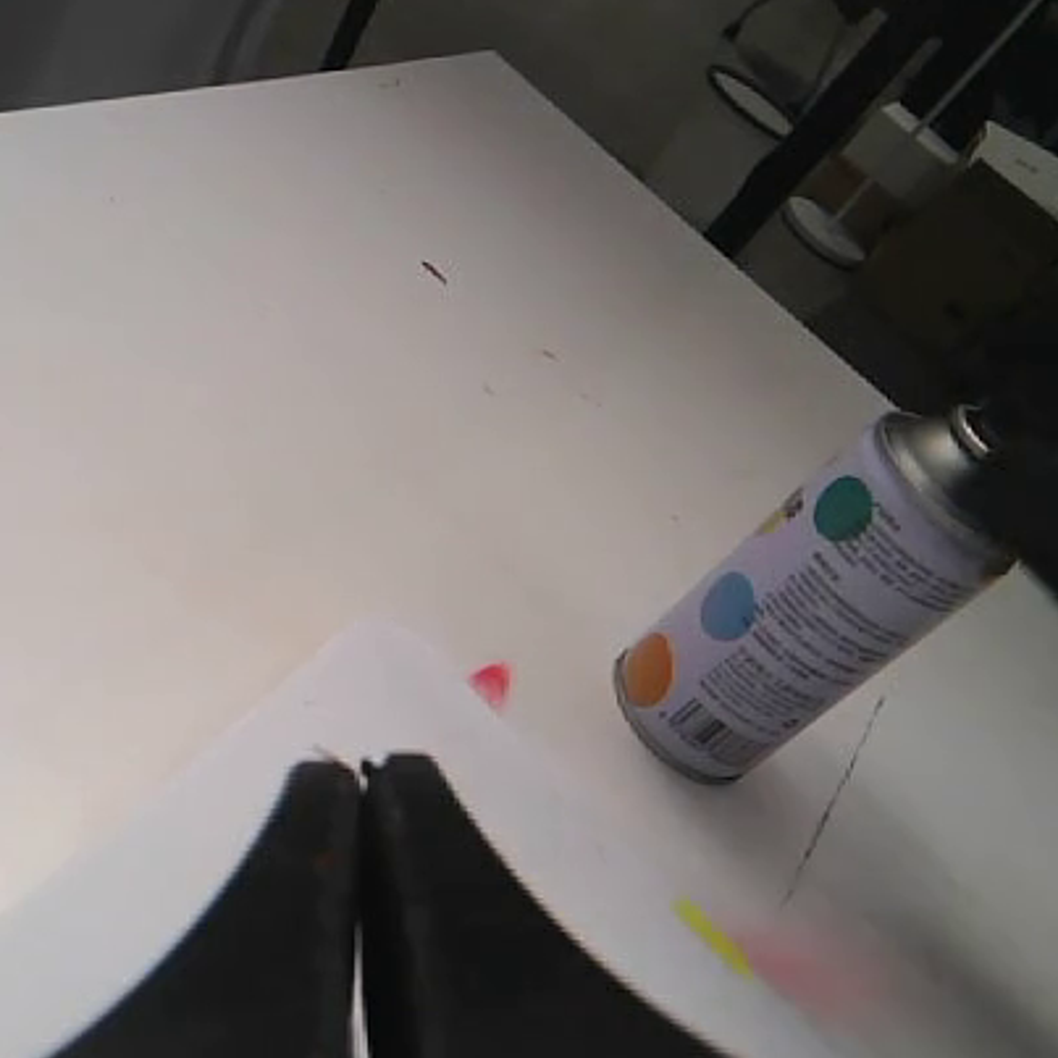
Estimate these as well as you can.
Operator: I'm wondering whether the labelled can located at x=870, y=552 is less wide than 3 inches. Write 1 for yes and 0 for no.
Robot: 1
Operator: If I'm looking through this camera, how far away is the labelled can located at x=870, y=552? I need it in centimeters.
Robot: Approximately 37.2 centimeters.
